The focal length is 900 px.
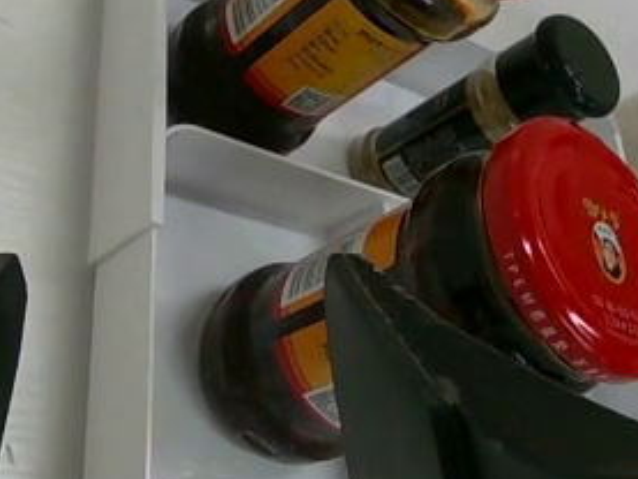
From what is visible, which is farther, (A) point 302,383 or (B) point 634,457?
(A) point 302,383

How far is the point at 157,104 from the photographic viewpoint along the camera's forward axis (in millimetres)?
276

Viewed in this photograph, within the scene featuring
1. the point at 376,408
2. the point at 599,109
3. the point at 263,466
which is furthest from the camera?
the point at 599,109

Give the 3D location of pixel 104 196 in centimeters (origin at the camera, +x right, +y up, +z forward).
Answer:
(-7.0, 1.4, 28.7)

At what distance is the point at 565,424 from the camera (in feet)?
0.267

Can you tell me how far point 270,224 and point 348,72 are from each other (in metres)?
0.076

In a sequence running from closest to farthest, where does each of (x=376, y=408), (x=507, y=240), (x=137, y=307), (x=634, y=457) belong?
(x=634, y=457)
(x=376, y=408)
(x=507, y=240)
(x=137, y=307)

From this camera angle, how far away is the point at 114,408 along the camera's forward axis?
25.4cm

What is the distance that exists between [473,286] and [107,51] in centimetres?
16.9

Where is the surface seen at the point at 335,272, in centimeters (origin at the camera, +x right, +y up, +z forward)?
(0.2, -0.5, 14.6)

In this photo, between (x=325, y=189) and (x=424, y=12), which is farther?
(x=325, y=189)

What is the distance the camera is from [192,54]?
314 mm

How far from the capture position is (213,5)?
0.317 m

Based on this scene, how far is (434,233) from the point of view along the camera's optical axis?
0.728ft

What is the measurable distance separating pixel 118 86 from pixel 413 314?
210 millimetres

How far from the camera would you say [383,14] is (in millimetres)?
268

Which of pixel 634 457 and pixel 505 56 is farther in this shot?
pixel 505 56

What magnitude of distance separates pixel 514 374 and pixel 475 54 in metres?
0.343

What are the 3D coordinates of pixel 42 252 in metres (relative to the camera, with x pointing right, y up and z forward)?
(-0.088, -0.004, 0.280)

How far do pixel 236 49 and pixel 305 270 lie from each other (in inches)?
3.28

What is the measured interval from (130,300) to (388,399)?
0.170 m

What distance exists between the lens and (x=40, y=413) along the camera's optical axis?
0.261 meters

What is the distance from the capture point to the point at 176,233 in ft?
1.025
